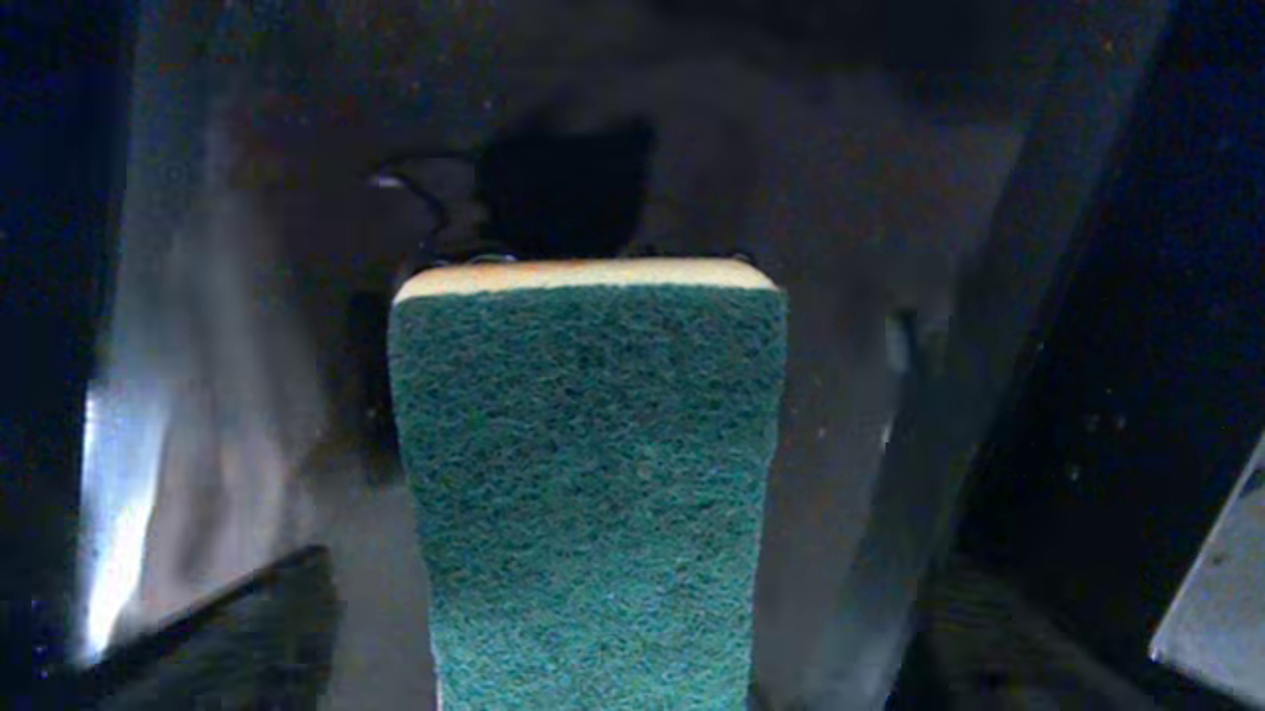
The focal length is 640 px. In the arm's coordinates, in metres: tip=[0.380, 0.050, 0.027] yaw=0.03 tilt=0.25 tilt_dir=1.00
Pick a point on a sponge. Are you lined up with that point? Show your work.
Sponge: pixel (584, 474)
Going straight down, the gripper lands at: (629, 583)
Error right in the picture ≈ -0.006 m
Error up in the picture ≈ 0.019 m
Picture right, in the arm's axes = (cos(yaw), sin(yaw)) = (cos(0.03), sin(0.03)) = (1.000, 0.030)
Picture up, in the arm's axes = (-sin(yaw), cos(yaw)) = (-0.030, 1.000)
Move = error right * picture right + error up * picture up = -0.006 * (1.000, 0.030) + 0.019 * (-0.030, 1.000) = (-0.007, 0.019) m
New position = tip + move = (0.380, 0.050) + (-0.007, 0.019) = (0.373, 0.069) m
Distance to move = sqrt((-0.007)^2 + 0.019^2) = 0.02025 m
Lined up (within 0.02 m)? 0.02025 >= 0.02, so no
